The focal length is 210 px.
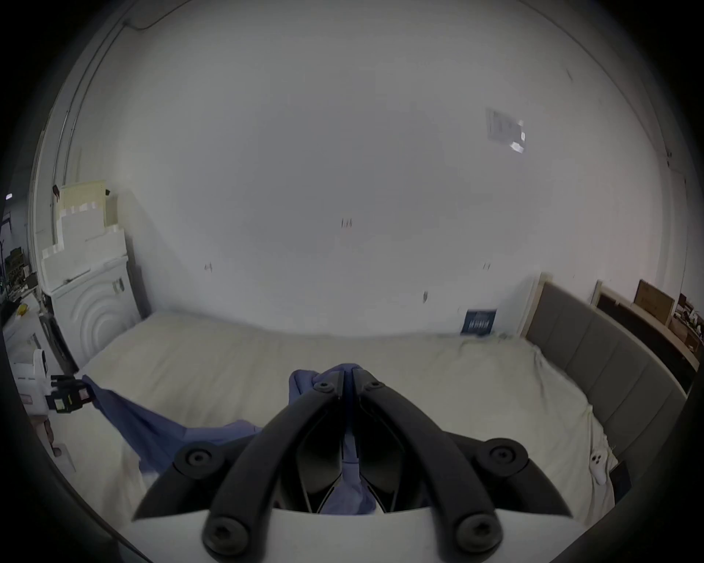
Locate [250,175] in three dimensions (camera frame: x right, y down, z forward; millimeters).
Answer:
(-406, -425, 698)

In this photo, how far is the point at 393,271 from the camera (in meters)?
0.81

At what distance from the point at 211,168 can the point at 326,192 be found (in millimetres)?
541

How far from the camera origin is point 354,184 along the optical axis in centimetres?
70.9

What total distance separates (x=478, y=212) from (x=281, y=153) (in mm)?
812

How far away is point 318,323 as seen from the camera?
89.0 centimetres

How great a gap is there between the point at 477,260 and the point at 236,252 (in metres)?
1.02

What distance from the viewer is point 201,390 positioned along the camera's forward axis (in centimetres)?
47.5

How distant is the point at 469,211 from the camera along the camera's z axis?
0.72m

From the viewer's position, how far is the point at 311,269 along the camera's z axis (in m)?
0.81

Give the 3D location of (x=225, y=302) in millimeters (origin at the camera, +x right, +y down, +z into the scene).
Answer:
(-604, 98, 877)

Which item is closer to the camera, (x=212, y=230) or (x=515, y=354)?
(x=515, y=354)

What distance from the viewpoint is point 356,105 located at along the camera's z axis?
1.972 feet

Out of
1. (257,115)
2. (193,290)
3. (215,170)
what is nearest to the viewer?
(257,115)

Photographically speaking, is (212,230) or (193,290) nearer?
(212,230)

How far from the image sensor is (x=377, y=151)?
66.4 centimetres

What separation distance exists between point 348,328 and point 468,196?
74.7 centimetres

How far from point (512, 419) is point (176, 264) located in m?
1.51

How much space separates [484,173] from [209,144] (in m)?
1.18

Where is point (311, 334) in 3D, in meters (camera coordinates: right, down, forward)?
(-0.176, 0.226, 0.880)

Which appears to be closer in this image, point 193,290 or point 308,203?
point 308,203

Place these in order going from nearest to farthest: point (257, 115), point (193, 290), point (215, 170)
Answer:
point (257, 115)
point (215, 170)
point (193, 290)

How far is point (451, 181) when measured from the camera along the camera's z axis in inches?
27.02
